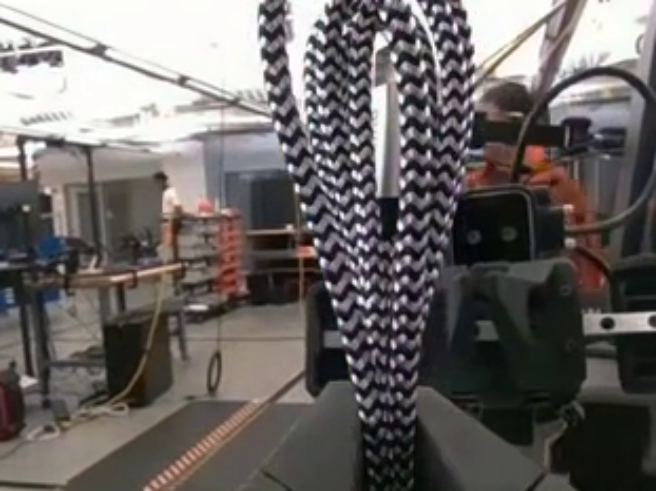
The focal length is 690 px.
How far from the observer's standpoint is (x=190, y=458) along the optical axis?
3154mm

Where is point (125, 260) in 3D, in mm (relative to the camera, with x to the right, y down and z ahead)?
(-1533, 117, 5152)

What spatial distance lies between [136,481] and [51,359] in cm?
181.0

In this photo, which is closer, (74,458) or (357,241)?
(357,241)

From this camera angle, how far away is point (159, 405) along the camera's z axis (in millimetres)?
3957

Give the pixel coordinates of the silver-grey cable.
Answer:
(376,226)

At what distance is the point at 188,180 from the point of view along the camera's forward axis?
228.99 inches

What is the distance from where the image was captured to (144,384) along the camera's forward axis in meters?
4.090

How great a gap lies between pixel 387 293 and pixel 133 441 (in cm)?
363.0

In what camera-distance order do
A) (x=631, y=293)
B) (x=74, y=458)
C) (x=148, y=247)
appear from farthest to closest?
(x=148, y=247) → (x=74, y=458) → (x=631, y=293)

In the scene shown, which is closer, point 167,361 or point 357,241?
point 357,241

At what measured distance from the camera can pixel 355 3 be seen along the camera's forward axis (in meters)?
0.092

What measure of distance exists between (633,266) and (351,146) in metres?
0.254

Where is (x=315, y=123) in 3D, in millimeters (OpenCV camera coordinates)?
(-2, -16, 94)

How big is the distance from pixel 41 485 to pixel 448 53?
129.67 inches

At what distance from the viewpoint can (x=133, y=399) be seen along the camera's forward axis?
4049mm

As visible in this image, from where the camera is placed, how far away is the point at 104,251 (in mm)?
5041

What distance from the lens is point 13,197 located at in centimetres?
412.6
